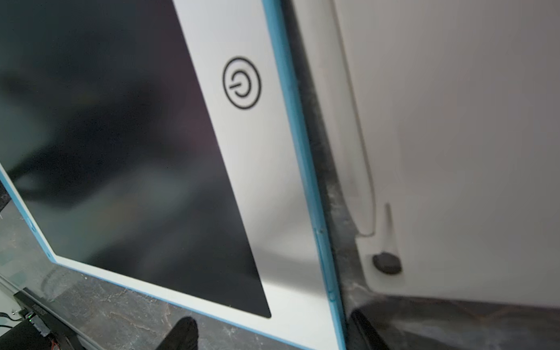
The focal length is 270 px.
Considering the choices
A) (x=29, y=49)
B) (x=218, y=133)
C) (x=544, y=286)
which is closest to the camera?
(x=544, y=286)

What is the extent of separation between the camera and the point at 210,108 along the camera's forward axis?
8.4cm

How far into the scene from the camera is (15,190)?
0.215 meters

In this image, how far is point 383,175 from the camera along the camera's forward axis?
0.226 feet

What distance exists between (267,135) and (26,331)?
0.526 meters

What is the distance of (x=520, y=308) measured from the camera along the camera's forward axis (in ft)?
0.215

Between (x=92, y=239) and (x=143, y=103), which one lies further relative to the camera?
(x=92, y=239)

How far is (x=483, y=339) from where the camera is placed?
7.3cm

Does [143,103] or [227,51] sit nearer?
[227,51]

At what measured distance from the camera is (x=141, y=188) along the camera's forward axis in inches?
4.73

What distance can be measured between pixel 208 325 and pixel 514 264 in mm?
141

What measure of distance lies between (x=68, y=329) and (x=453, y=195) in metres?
0.485

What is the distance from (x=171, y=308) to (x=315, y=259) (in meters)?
0.121

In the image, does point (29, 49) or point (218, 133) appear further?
point (29, 49)

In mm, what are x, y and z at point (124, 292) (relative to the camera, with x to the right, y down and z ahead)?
(-113, 80, 189)

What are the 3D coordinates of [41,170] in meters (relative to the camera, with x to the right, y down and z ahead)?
(-0.150, -0.002, 0.166)

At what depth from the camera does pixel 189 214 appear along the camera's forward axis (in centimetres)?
11.2

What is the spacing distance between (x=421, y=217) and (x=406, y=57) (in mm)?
36

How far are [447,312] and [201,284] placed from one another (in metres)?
0.099

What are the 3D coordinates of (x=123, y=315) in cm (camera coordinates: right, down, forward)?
(-12.9, 10.8, 21.3)

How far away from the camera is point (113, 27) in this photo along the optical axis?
3.59 inches

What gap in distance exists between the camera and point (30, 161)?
16.9cm

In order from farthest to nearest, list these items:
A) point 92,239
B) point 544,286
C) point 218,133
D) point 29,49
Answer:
point 92,239
point 29,49
point 218,133
point 544,286
